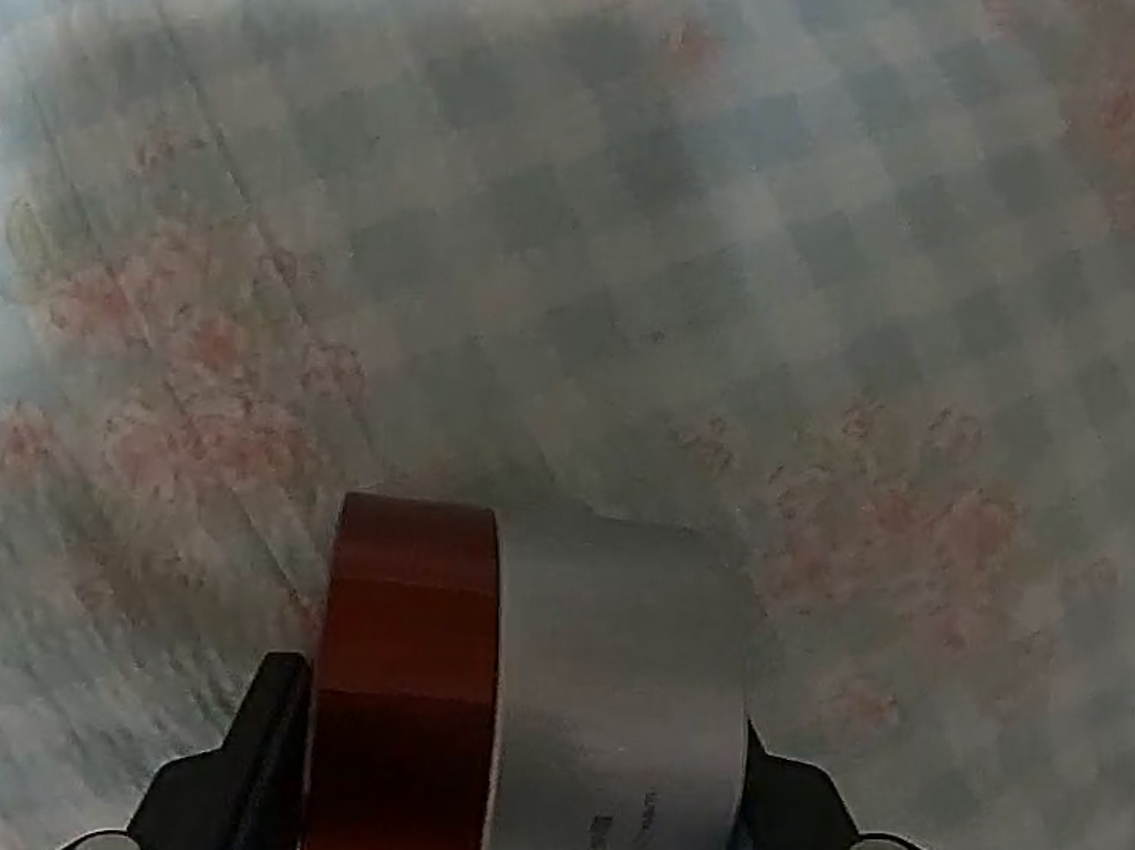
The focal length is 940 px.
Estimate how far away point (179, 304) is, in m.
0.11
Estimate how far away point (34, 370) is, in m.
0.11
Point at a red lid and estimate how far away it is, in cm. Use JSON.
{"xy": [406, 652], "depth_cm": 9.1}
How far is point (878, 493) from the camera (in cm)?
11.8
